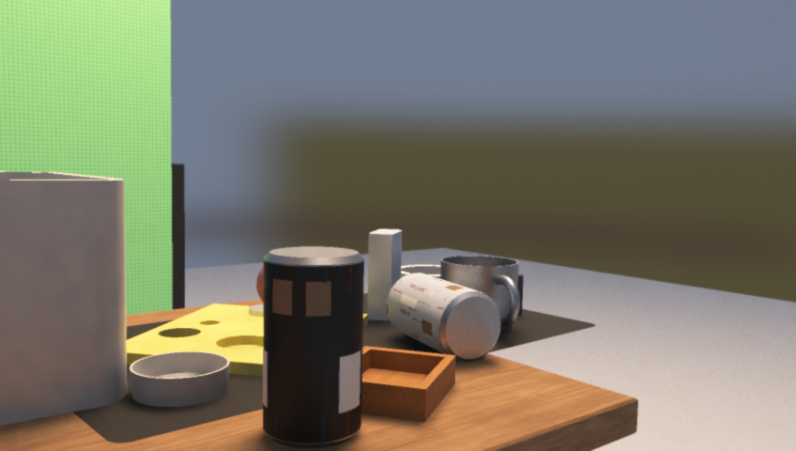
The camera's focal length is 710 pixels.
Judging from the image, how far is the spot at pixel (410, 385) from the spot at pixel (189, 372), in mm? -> 201 millimeters
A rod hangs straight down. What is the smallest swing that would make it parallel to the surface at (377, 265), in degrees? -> 0 deg
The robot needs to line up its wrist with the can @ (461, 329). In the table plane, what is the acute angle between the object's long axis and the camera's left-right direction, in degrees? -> 64 deg
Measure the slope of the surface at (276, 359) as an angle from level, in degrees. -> 90 deg
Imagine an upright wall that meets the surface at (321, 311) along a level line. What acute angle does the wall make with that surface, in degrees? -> 0 deg
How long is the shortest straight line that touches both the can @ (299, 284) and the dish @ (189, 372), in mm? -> 65 millimeters
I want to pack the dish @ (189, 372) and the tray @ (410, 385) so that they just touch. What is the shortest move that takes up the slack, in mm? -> 80 millimeters
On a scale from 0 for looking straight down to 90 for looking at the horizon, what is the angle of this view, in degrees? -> 85 deg
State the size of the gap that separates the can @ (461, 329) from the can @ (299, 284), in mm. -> 153 millimeters
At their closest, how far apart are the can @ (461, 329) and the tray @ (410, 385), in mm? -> 46 millimeters
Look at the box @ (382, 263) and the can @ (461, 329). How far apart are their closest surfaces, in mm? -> 58 millimeters
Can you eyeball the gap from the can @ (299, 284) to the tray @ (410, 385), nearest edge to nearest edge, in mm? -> 9 millimeters
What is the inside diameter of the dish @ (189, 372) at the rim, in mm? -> 71 millimeters
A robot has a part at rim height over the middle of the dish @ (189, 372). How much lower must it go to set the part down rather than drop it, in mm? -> 17 millimeters
